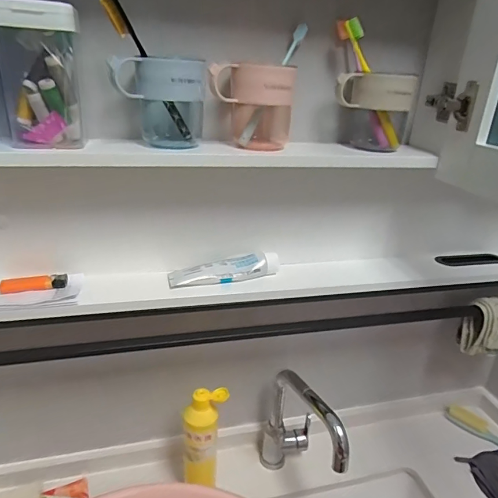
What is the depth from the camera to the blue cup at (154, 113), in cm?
50.8
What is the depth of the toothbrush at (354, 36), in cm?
56.8
